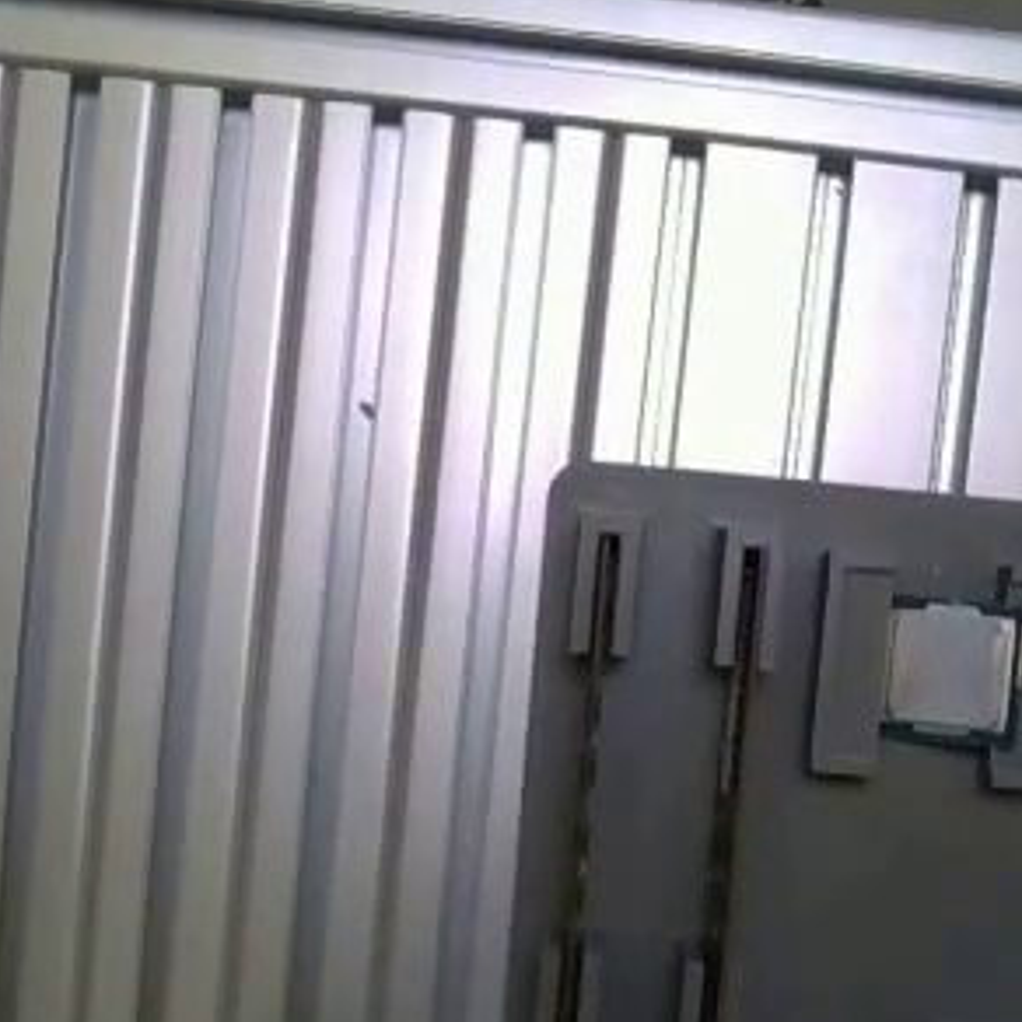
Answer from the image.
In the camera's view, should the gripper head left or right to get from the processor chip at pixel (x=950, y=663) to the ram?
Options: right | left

left

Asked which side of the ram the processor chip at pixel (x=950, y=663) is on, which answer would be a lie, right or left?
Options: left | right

left

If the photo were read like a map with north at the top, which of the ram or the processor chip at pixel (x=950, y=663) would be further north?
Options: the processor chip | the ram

the processor chip

